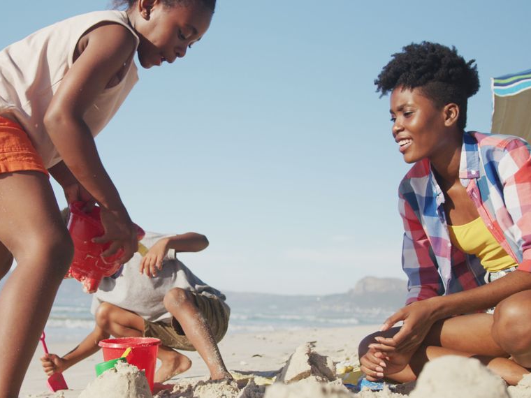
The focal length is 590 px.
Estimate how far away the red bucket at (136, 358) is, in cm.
253.1
